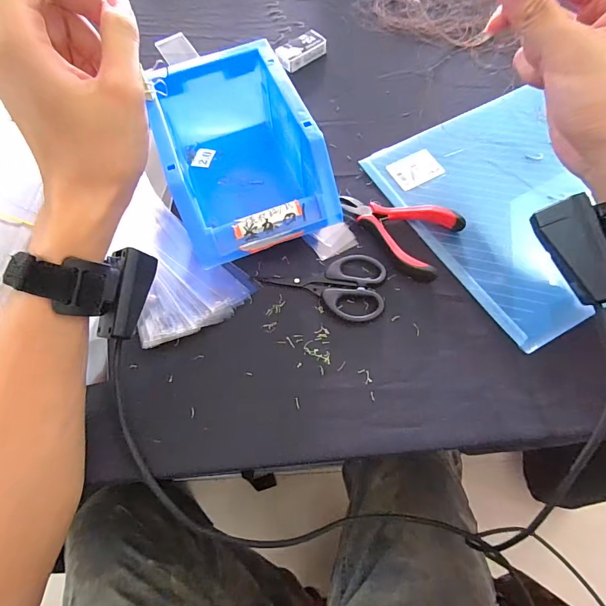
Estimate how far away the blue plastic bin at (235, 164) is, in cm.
34.2
